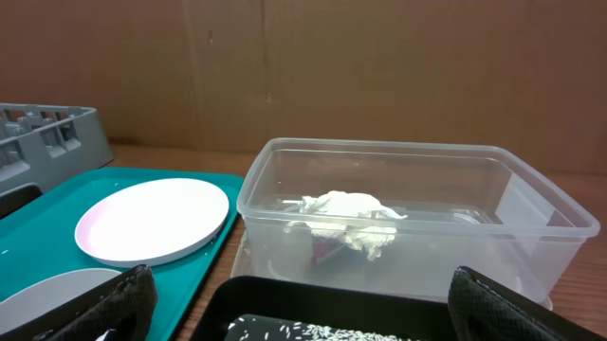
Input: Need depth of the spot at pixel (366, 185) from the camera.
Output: about 439 millimetres
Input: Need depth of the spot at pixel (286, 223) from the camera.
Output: about 271 millimetres
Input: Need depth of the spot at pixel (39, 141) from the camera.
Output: about 473 millimetres
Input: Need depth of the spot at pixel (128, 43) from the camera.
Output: about 588 millimetres
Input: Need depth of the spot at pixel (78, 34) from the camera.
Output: about 597 millimetres
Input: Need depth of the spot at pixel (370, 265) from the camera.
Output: about 284 millimetres
